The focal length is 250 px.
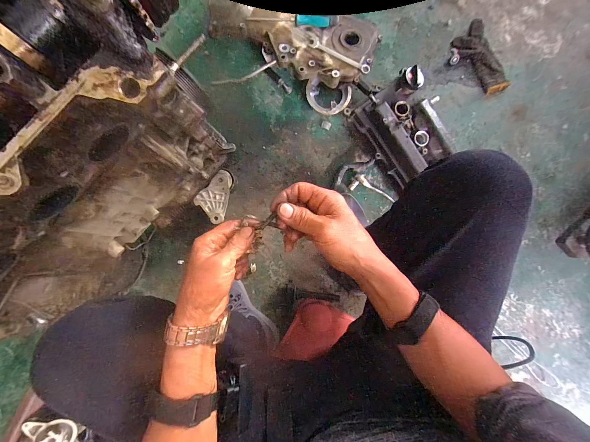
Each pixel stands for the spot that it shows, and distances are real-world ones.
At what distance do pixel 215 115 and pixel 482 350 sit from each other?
72.1cm

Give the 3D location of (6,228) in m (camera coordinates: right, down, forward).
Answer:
(-0.256, 0.006, 0.226)

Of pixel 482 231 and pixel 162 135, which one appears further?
pixel 162 135

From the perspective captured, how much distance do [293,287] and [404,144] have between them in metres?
0.44

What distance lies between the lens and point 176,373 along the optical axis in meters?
0.25

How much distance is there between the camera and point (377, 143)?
643mm

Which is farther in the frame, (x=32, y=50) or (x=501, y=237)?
(x=501, y=237)

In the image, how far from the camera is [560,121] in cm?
68.4

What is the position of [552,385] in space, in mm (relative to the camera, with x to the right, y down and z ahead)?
(725, 465, 719)

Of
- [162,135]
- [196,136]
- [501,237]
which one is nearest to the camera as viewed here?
[501,237]

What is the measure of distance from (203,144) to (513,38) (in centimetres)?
86.8

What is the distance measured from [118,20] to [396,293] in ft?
1.06

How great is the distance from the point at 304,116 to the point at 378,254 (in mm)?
526

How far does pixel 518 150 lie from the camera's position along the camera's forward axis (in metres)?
0.67

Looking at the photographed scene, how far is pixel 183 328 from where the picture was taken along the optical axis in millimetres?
252

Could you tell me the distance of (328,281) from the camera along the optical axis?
64.7 cm

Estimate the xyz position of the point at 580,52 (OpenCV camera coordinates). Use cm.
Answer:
(76.0, -44.8, 67.7)

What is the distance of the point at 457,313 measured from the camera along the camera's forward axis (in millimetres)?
349

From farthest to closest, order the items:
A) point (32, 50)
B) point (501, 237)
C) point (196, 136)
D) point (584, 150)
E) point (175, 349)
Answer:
point (584, 150), point (196, 136), point (501, 237), point (175, 349), point (32, 50)

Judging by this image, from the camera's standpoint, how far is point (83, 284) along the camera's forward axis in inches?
18.13

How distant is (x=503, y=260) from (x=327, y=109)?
0.53 m

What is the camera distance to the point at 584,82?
0.67 m

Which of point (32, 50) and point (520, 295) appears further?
point (520, 295)
